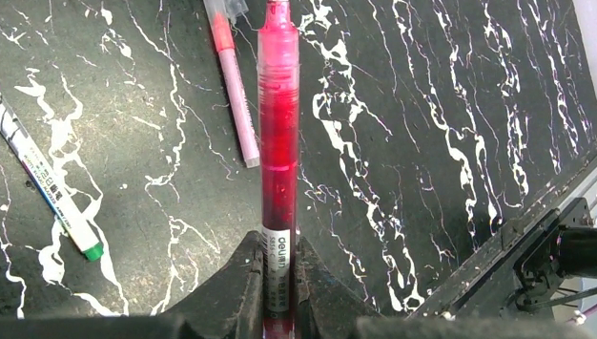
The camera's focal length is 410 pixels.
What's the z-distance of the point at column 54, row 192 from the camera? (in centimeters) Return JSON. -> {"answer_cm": 21}
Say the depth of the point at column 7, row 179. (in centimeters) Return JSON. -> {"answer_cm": 21}
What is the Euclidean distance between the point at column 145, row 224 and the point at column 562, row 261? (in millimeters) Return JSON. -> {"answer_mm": 505}
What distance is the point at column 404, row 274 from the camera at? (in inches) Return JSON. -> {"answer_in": 15}
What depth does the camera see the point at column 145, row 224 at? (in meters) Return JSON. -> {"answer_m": 0.25}
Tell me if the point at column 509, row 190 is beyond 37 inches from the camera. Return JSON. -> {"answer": false}
